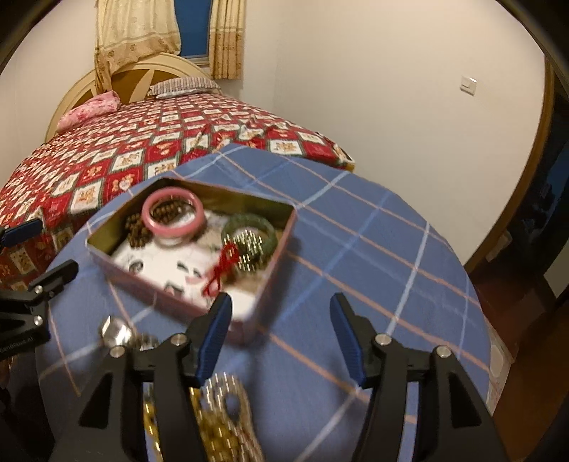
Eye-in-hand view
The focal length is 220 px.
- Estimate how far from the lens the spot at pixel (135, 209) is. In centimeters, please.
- Relative to the camera, the spot at pixel (135, 209) sits at a depth of 23.7cm.
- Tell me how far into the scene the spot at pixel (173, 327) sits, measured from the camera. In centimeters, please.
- From the lens, the spot at pixel (173, 327) is about 16.9cm away.
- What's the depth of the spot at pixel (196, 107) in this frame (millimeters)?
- Along the camera's viewing axis, the spot at pixel (196, 107) is 925mm out.
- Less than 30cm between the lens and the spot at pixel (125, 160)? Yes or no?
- no
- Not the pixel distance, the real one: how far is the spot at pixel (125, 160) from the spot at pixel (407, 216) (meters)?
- The vector from the spot at pixel (125, 160) to the spot at pixel (407, 216) has a length of 0.606m.
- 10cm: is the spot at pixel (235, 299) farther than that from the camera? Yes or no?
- yes
